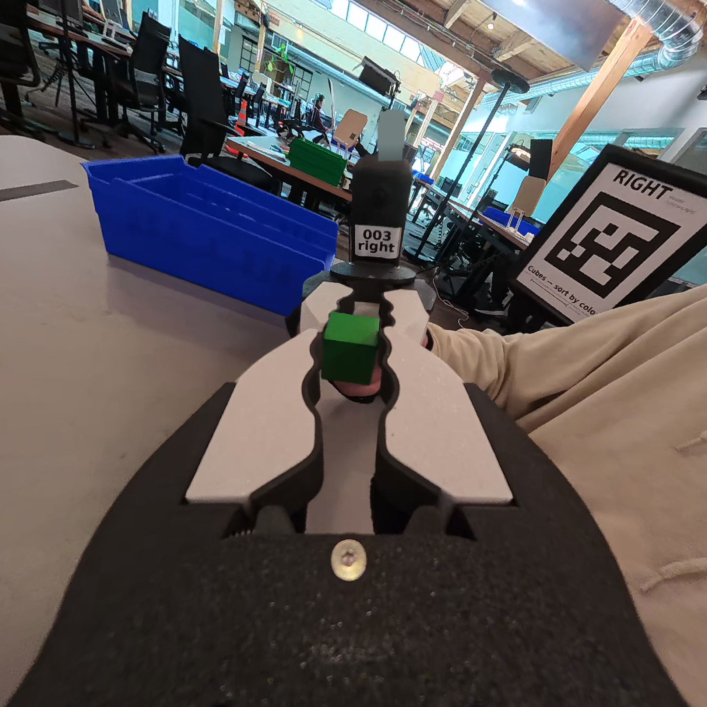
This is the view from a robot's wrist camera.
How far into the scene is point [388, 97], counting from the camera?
Around 225.5 centimetres
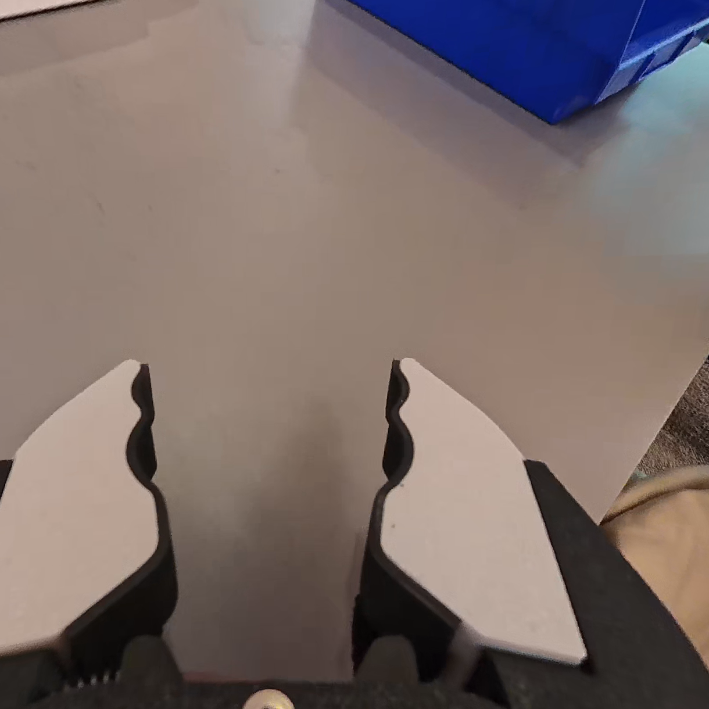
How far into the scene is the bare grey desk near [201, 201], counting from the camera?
Around 26.5 centimetres
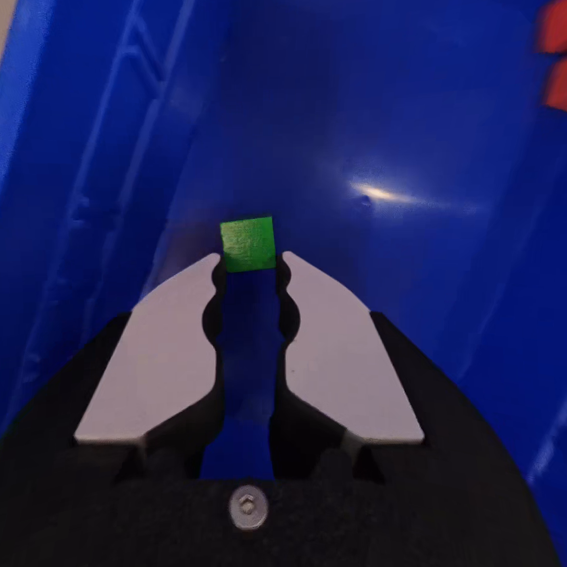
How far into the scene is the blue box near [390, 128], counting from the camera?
Around 16.9 centimetres
